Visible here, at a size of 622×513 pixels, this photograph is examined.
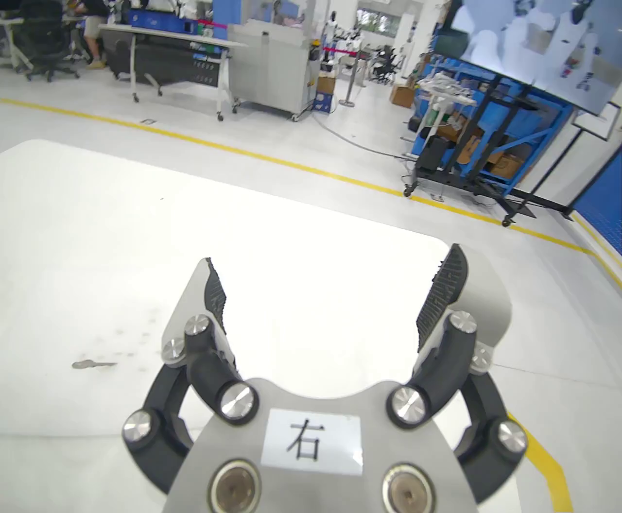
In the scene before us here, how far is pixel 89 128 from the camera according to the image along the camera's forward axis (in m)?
2.01

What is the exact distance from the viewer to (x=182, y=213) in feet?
1.32

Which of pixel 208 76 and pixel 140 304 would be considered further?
pixel 208 76

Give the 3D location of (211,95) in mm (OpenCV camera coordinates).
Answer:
(-1459, -2144, 3130)

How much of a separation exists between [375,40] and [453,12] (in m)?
5.74

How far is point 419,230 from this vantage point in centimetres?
176.2

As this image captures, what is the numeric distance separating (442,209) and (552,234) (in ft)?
3.71

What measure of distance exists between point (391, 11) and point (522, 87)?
5.64 metres

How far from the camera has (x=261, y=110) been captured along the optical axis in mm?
3063

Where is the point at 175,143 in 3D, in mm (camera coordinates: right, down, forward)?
(-1296, -969, 2069)

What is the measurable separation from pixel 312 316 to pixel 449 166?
232.7cm

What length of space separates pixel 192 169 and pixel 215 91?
230.8 centimetres

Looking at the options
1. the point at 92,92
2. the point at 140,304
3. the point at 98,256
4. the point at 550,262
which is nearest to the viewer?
the point at 140,304

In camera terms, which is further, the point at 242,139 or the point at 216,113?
the point at 216,113

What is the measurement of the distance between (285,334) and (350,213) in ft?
5.13

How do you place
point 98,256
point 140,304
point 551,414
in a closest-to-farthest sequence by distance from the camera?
point 140,304 → point 98,256 → point 551,414

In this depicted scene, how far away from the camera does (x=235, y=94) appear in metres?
2.88

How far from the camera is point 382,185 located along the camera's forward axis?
86.98 inches

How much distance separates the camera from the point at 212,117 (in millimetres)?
2613

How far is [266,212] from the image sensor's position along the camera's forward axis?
0.45 m

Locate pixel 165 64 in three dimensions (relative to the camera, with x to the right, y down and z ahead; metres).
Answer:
(-1.668, -2.037, 2.382)

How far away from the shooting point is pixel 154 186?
0.44m

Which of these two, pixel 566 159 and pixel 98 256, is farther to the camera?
pixel 566 159
